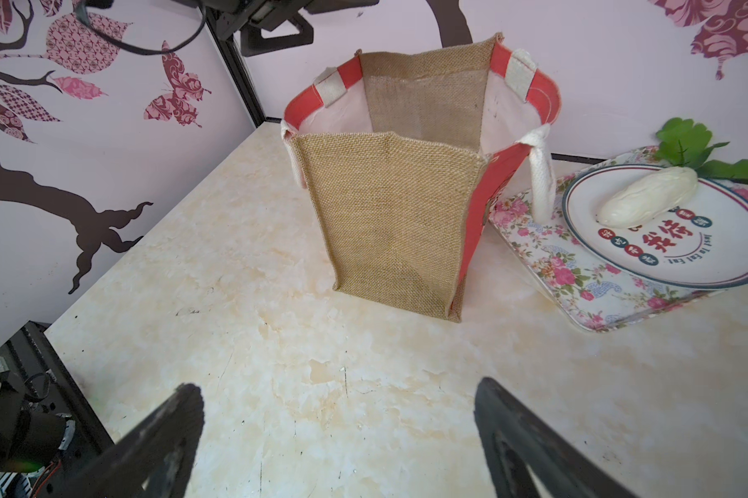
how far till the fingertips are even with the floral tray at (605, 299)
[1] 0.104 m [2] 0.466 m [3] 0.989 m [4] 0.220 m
4
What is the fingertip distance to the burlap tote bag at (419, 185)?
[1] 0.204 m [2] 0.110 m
1
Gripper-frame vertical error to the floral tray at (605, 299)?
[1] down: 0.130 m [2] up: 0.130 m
1
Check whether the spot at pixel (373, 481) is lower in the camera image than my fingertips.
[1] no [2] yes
2
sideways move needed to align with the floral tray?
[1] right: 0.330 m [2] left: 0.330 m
1
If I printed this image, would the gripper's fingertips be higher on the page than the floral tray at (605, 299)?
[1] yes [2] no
2
